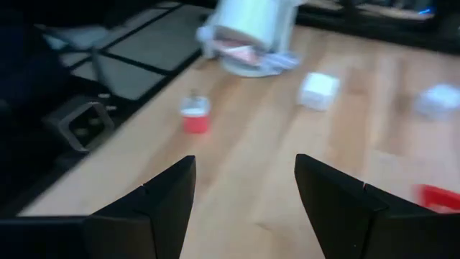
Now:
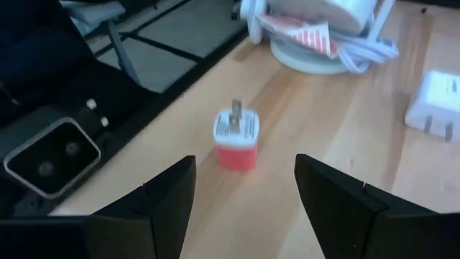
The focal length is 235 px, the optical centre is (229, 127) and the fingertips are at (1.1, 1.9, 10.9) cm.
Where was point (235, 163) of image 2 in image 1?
[194, 128]
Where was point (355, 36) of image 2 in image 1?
[267, 52]
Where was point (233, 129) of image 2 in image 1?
[192, 106]
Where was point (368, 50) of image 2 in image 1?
[278, 60]
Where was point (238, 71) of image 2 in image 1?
[199, 76]
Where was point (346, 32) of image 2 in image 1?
[262, 50]
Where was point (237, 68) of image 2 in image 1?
[198, 74]
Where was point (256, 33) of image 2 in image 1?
[209, 51]
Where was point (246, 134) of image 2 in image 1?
[200, 108]
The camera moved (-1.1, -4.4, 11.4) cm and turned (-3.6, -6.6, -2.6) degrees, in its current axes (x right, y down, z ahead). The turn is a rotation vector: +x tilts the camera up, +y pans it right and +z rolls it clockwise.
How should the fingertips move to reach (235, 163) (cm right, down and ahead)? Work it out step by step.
In image 1: (194, 128)
Lens distortion: small
Without the rotation = (194, 128) rotated by (3.6, 6.6, 2.6) degrees = (222, 112)
Shift in y = 112 - 163 = -51 px
Pixels from centre = 112 - 127 = -15 px
Depth = (focal length * move down - pixels from centre * move ahead) / shift = (235 * (-4.4) - (-15) * 11.4) / (-51) = (-1034 - (-171)) / (-51) = -863 / (-51) = 16.9 cm
Right of the camera = (x - centre x) * depth / focal length = (235 - 229) * 16.9 / 235 = 0.4 cm
Down from the camera = (y - centre y) * depth / focal length = (163 - 127) * 16.9 / 235 = 2.6 cm
From the fingertips = (right, down, depth) - fingertips = (0.4, 2.6, 16.9) - (1.1, 1.9, 10.9) = (-0.7, 0.7, 6.0) cm
Between the fingers? no
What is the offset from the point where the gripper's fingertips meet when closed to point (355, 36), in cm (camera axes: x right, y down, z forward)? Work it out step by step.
In image 1: (267, 52)
Lens distortion: small
Without the rotation = (267, 52) rotated by (3.6, 6.6, 2.6) degrees = (301, 36)
Shift in x = 301 - 355 = -54 px
Pixels from centre = 301 - 229 = 72 px
Depth = (focal length * move right - pixels from centre * move ahead) / shift = (235 * (-1.1) - 72 * 11.4) / (-54) = (-258.5 - 820.8) / (-54) = -1079.3 / (-54) = 20.0 cm
Right of the camera: about 10.9 cm
Down from the camera: about -7.8 cm
From the fingertips = (right, down, depth) - fingertips = (10.9, -7.8, 20.0) - (1.1, 1.9, 10.9) = (9.8, -9.7, 9.1) cm
Between the fingers? no
